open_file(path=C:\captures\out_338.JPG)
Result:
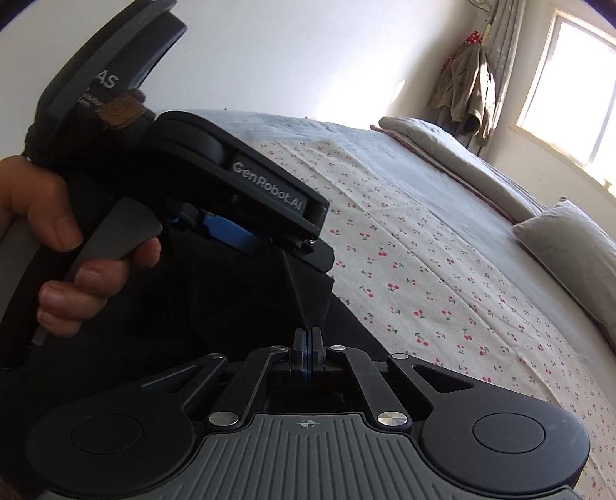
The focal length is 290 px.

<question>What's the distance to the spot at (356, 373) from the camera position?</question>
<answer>~7.8 centimeters.</answer>
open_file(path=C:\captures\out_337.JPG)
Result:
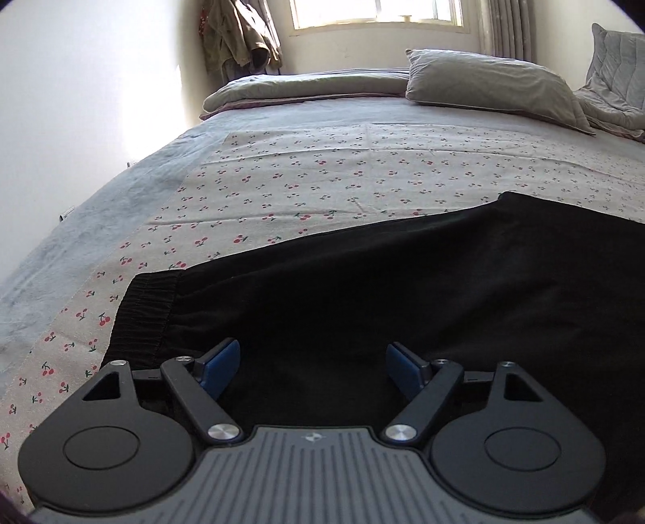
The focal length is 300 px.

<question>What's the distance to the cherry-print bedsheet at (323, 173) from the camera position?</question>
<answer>~39.7 centimeters.</answer>
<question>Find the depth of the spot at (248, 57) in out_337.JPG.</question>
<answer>~167.8 centimeters.</answer>
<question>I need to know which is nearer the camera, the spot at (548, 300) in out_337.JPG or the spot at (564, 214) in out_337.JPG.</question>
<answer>The spot at (548, 300) in out_337.JPG.</answer>
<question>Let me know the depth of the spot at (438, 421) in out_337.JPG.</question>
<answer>~6.6 centimeters.</answer>
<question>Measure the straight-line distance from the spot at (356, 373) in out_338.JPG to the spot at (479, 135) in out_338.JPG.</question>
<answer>~238.6 centimeters.</answer>
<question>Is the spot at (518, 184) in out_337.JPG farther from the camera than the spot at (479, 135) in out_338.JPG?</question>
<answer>No.</answer>
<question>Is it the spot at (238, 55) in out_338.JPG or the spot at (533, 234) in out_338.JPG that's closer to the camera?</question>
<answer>The spot at (533, 234) in out_338.JPG.</answer>
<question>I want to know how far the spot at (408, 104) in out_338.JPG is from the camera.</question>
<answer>~189.3 centimeters.</answer>
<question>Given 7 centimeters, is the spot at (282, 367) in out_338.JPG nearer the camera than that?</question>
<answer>No.</answer>
